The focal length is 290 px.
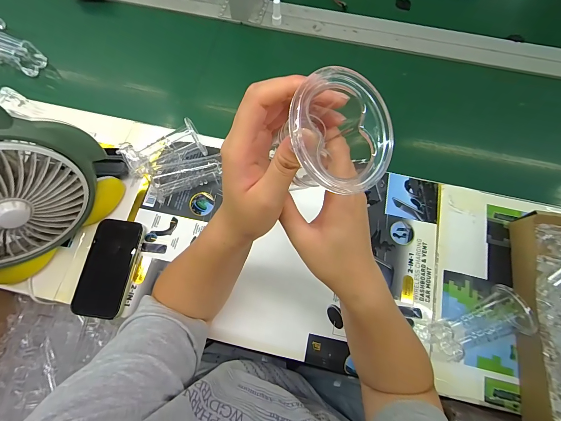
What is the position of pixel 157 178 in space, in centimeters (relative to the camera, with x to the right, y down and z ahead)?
(-21.2, -5.5, 50.2)

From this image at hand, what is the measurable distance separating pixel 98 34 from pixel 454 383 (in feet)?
3.271

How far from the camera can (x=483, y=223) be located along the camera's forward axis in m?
0.492

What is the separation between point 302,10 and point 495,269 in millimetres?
674

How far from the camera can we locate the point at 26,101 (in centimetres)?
53.7

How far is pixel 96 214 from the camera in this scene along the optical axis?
470 millimetres

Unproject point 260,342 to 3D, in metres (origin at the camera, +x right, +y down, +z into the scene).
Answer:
(-0.030, 0.206, 0.444)

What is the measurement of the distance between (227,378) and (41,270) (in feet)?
1.148

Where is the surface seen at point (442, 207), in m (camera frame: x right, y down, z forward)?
(0.285, -0.005, 0.505)

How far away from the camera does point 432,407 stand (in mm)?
309

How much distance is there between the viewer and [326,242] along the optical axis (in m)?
0.226

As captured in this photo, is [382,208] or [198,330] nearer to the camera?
[198,330]

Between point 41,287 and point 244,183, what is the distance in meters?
0.460

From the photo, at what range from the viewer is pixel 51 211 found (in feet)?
1.335

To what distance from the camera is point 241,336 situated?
17.67 inches

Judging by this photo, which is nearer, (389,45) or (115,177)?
(115,177)

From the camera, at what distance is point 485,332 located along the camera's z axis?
39.8 cm

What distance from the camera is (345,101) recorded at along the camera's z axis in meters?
0.193

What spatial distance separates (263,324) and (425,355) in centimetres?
23.2

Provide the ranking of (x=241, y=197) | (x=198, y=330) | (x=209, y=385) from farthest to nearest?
(x=198, y=330) > (x=209, y=385) > (x=241, y=197)

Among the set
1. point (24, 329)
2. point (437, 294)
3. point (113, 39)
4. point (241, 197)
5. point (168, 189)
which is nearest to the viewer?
point (241, 197)

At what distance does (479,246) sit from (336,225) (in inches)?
15.66
